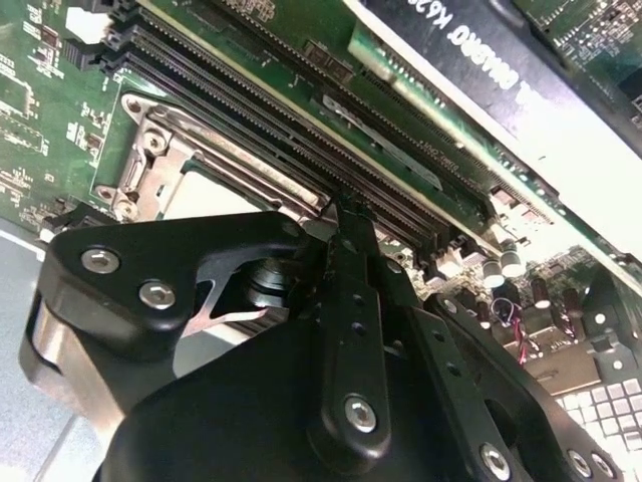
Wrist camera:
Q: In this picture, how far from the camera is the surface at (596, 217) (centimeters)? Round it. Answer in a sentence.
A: The depth of the surface at (596, 217) is 7 cm.
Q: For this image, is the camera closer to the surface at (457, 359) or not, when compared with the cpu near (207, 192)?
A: Yes
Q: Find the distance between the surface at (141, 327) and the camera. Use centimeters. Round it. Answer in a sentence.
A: Relative to the camera, the surface at (141, 327) sits at a depth of 6 cm.
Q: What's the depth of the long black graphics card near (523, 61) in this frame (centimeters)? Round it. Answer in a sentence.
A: In camera coordinates, the long black graphics card near (523, 61) has a depth of 5 cm.
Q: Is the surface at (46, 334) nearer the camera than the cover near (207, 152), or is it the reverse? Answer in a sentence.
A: Comparing how far the surface at (46, 334) and the cover near (207, 152) are from the camera, the nearer is the surface at (46, 334).
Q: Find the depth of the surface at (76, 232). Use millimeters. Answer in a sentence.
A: Looking through the camera, the surface at (76, 232) is about 74 mm away.
